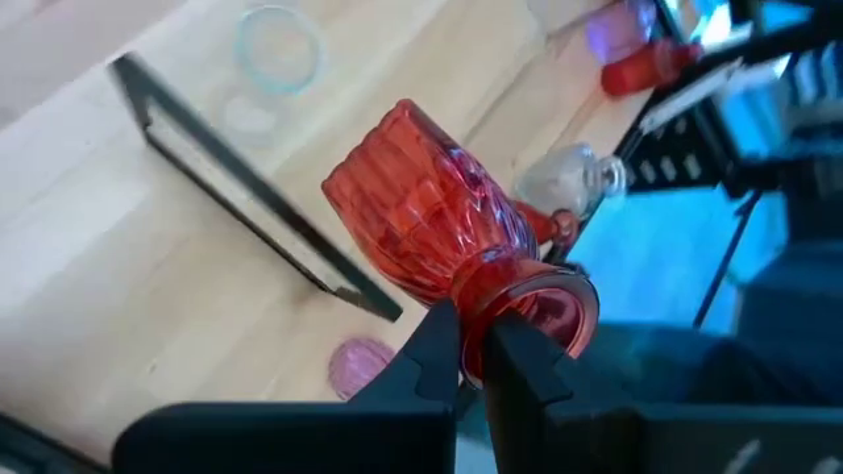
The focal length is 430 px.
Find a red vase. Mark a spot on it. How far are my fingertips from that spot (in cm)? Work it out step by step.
Where the fingertips would meet: at (464, 315), depth ≈ 11.0 cm
Red vase: at (440, 231), depth ≈ 11.8 cm
Forward = object depth - fingertip depth = 11.8 - 11.0 = 0.8 cm
Right of the fingertips ≈ -0.6 cm
Down from the fingertips ≈ -2.2 cm
Total distance = sqrt(forward^2 + right^2 + down^2) = sqrt(0.8^2 + (-0.6)^2 + (-2.2)^2) = 2.4 cm
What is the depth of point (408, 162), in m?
0.127
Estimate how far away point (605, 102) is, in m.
0.640
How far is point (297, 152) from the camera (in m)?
0.379
